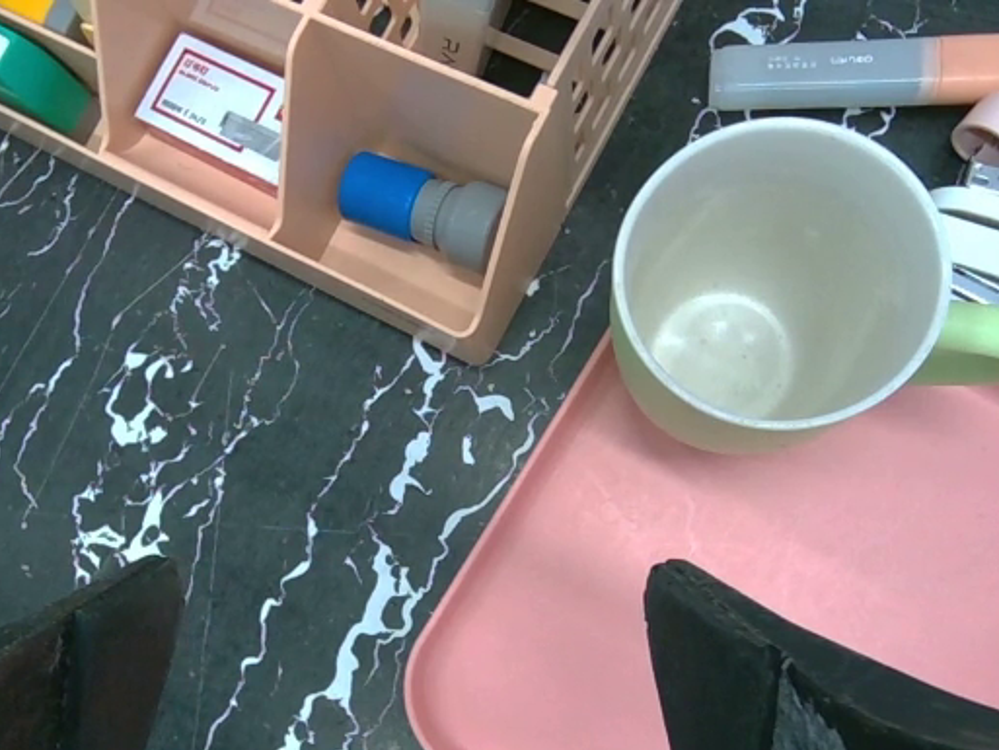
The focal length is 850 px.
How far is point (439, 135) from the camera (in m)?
0.289
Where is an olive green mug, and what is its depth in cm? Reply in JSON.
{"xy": [776, 273], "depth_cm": 27.7}
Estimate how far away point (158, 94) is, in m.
0.317
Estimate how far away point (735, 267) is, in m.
0.283
